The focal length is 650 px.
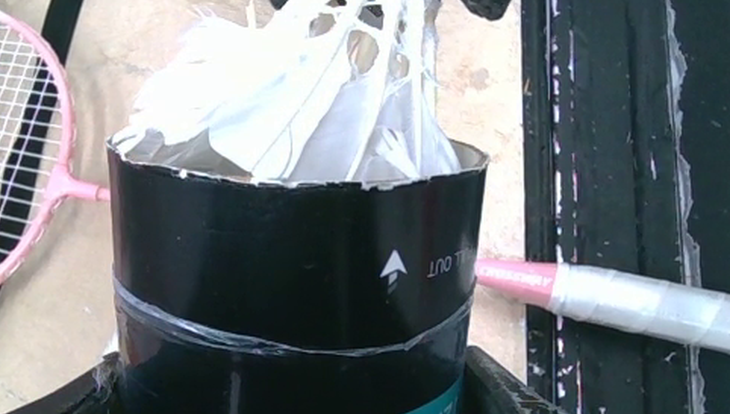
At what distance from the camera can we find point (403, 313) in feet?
0.314

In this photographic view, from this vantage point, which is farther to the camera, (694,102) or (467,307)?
(694,102)

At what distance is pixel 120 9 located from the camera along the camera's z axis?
1.373 feet

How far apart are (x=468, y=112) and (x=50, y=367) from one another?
10.66 inches

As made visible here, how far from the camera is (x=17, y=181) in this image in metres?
0.374

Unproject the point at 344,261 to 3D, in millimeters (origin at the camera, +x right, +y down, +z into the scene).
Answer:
(-3, 8, 90)

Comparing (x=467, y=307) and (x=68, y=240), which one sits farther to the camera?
(x=68, y=240)

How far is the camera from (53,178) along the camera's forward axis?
347 mm

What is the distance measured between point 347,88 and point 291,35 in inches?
0.57

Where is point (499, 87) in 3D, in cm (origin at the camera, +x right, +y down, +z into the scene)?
(7.5, -6.6, 37.3)

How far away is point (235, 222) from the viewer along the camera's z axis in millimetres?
88

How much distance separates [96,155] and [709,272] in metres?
0.341

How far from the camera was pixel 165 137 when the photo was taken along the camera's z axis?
9.6 cm

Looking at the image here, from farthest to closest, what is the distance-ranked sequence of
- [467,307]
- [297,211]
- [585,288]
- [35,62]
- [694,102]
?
[35,62] → [694,102] → [585,288] → [467,307] → [297,211]

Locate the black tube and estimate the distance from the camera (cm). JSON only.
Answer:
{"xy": [299, 229], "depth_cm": 8.8}

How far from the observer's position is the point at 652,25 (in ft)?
1.210

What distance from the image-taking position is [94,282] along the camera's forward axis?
35.9 cm

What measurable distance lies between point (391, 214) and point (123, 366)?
5.7 centimetres
